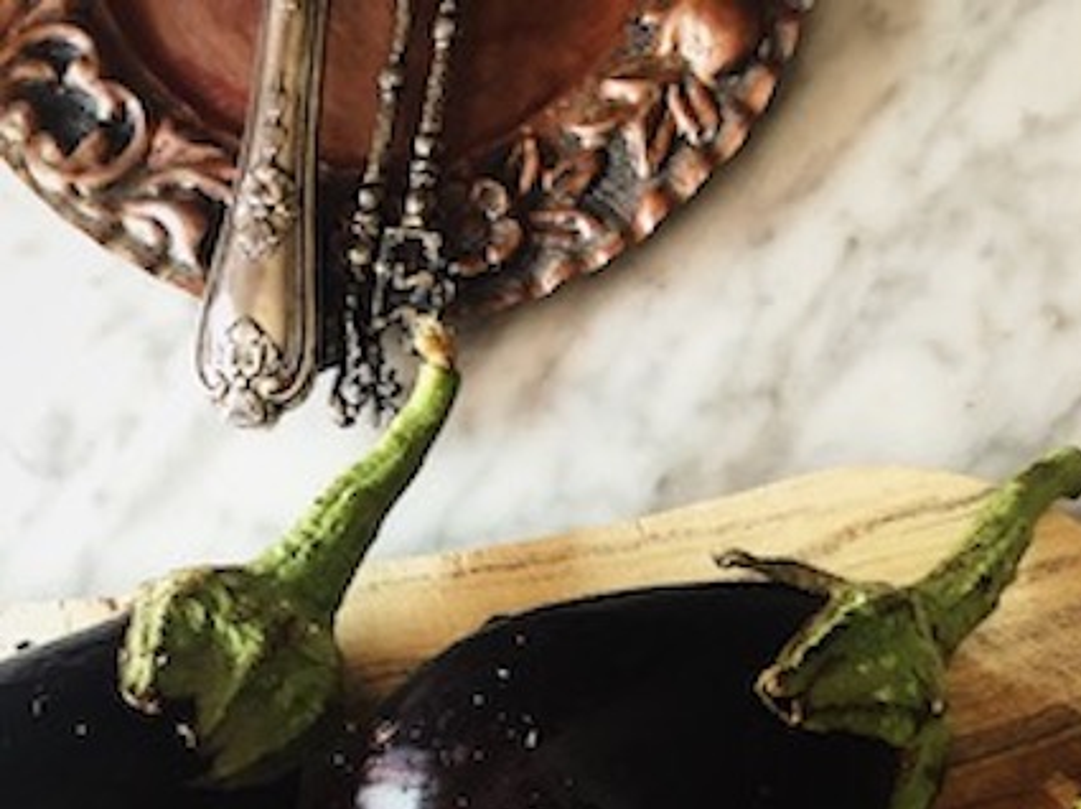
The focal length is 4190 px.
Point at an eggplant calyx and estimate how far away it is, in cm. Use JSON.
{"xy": [278, 606], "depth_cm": 87.6}
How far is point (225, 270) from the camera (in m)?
0.952
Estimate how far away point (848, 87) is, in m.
0.994
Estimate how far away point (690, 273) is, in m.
0.993
